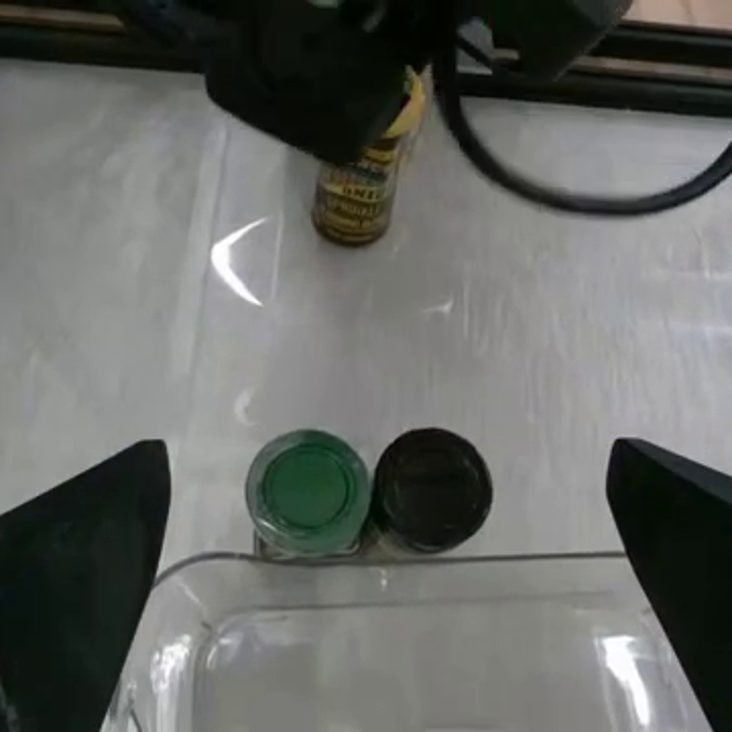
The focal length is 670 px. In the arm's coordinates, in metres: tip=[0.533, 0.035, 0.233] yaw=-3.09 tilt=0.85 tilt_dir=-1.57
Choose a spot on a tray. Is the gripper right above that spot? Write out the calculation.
Tray: pixel (405, 631)
Going straight down, the gripper lands at: (334, 638)
Gap right in the picture: about 0.034 m
Gap up in the picture: about 0.003 m
Picture right, in the arm's axes = (cos(yaw), sin(yaw)) = (cos(-3.09), sin(-3.09)) = (-0.999, -0.052)
Picture up, in the arm's axes = (-sin(yaw), cos(yaw)) = (0.052, -0.999)
Move = gap right * picture right + gap up * picture up = 0.034 * (-0.999, -0.052) + 0.003 * (0.052, -0.999) = (-0.034, -0.005) m
Target = tip + move = (0.533, 0.035) + (-0.034, -0.005) = (0.499, 0.030) m
Distance to move = sqrt((-0.034)^2 + (-0.005)^2) = 0.034 m
Lined up (within 0.02 m)? 0.034 >= 0.02, so no
